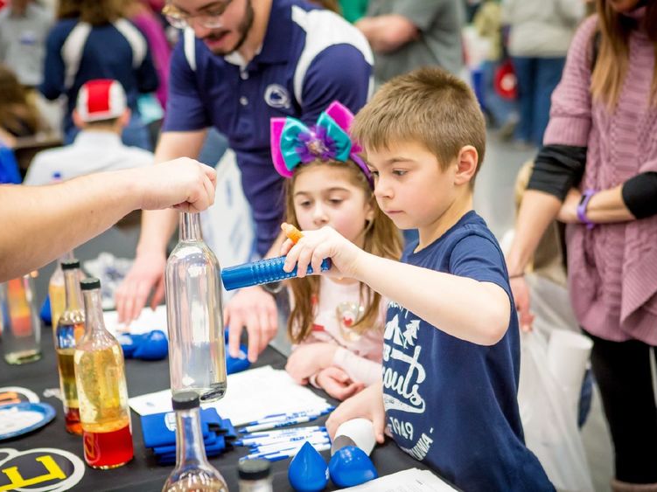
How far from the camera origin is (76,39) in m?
4.23

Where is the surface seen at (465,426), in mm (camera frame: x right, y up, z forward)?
(225, -295, 1291)

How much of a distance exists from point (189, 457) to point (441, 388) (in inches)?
18.9

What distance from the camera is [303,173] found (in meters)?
1.83

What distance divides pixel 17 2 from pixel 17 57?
0.42 m

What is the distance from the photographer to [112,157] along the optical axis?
3600mm

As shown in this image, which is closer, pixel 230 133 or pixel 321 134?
pixel 321 134

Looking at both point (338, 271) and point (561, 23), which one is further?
point (561, 23)

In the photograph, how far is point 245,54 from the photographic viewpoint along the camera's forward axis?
208 cm

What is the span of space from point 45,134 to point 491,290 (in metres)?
4.58

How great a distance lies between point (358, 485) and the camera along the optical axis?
1169mm

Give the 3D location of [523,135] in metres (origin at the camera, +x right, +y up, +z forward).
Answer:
(1.79, 1.02, 7.24)

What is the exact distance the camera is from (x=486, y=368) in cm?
131

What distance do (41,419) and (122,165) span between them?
225 centimetres

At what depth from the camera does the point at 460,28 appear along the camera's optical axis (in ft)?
10.7

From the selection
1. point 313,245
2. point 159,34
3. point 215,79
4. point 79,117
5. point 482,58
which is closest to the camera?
point 313,245

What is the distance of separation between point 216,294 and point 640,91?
1113 mm

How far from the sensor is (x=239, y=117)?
7.21ft

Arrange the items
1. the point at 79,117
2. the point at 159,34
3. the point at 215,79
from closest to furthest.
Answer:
1. the point at 215,79
2. the point at 79,117
3. the point at 159,34

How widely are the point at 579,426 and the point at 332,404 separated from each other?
4.26 ft

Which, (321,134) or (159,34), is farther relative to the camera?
(159,34)

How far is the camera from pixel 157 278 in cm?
193

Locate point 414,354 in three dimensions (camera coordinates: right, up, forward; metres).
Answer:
(0.15, -0.19, 1.36)
